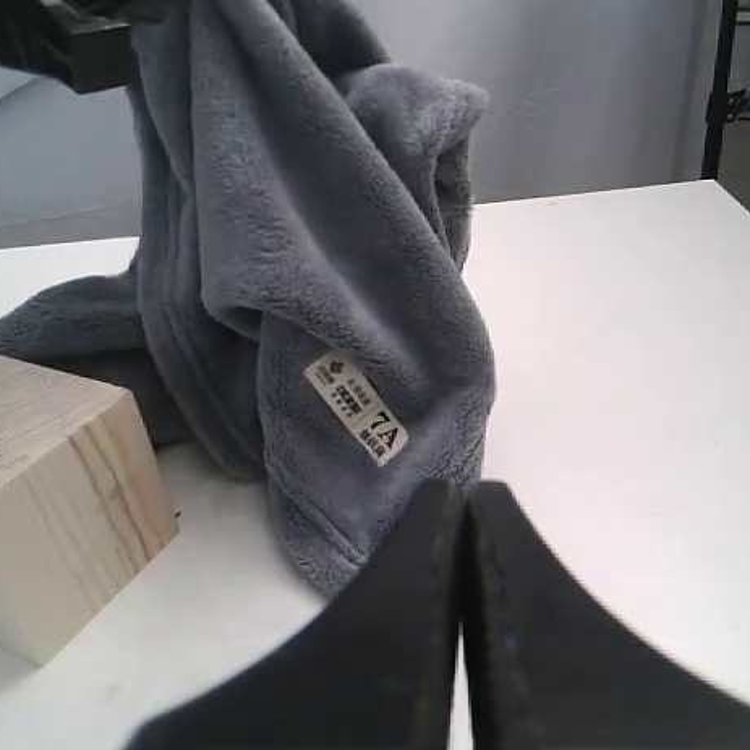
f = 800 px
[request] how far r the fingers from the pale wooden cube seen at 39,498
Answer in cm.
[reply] ~22.4 centimeters
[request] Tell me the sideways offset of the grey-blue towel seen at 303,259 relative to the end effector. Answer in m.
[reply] left: 0.055 meters
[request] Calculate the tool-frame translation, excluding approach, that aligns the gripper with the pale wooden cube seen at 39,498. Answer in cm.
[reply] left: 14.7 centimeters / down: 7.4 centimeters
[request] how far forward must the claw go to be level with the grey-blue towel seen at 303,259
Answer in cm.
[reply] ~18.8 centimeters
